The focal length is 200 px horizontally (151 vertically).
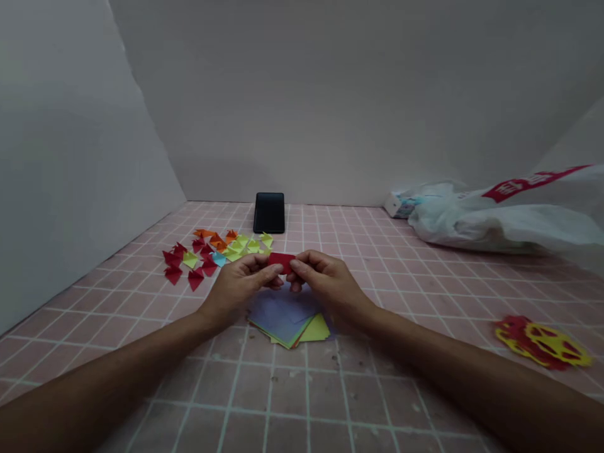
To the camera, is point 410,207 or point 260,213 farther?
point 410,207

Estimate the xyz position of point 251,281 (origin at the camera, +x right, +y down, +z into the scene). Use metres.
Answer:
(-0.065, 0.091, 0.236)

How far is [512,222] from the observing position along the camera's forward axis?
0.398 meters

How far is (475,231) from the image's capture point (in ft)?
1.444

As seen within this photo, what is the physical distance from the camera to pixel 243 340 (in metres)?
0.246

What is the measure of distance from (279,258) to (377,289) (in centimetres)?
19.5

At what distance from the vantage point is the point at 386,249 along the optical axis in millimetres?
461

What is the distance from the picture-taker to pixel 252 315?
0.278 m

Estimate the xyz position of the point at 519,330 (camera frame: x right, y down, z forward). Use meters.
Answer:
(0.296, 0.192, 0.311)

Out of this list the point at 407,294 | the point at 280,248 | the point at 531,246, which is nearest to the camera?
the point at 407,294

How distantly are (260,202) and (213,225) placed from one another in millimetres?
150

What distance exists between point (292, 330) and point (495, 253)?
1.589 feet

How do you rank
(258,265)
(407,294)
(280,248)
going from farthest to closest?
(280,248)
(407,294)
(258,265)

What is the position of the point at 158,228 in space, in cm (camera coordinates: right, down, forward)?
(-36.9, 0.8, 45.6)

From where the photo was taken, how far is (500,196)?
47.2 centimetres

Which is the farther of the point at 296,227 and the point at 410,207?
the point at 410,207

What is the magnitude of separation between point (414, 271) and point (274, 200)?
0.376 meters

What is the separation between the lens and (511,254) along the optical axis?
478 mm

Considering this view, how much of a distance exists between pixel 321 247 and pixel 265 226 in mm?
150

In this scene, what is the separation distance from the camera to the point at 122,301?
27.1 centimetres

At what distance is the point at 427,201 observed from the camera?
539 mm

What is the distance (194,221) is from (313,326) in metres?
0.442

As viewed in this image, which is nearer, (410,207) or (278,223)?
(278,223)
